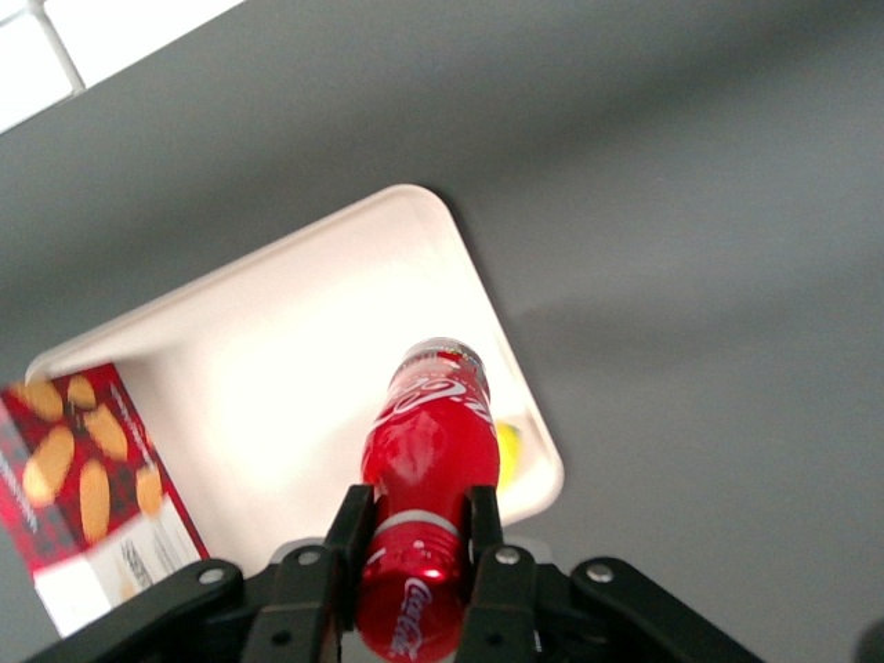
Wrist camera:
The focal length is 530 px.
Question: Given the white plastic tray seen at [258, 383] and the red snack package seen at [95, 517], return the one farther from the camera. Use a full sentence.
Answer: Of the white plastic tray seen at [258, 383] and the red snack package seen at [95, 517], the one with the larger depth is the white plastic tray.

